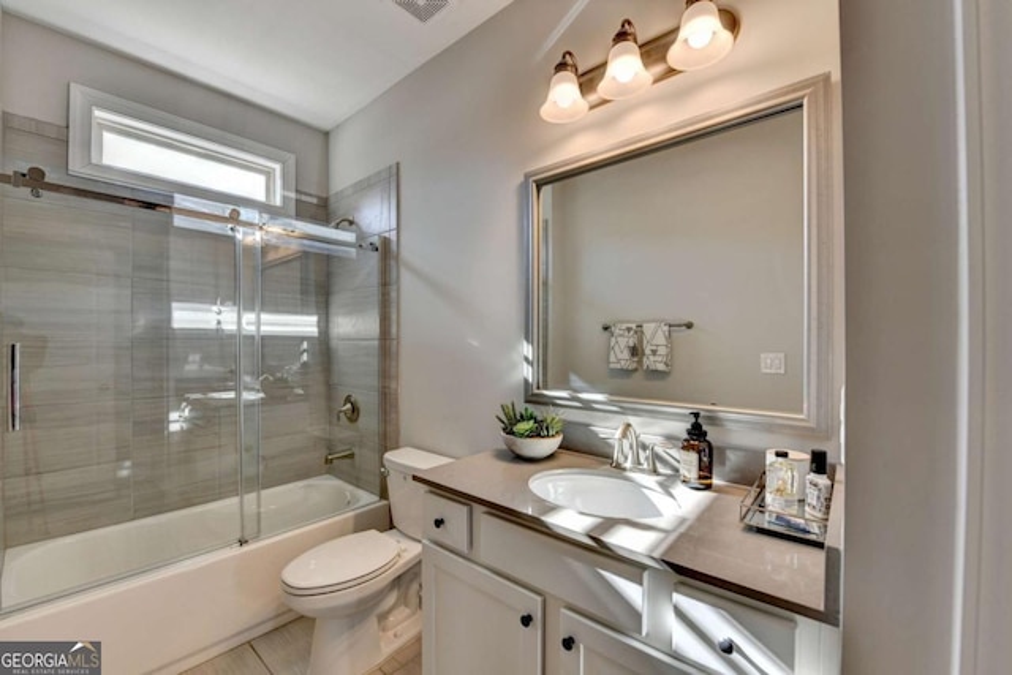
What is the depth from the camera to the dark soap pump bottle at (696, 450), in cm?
114.3
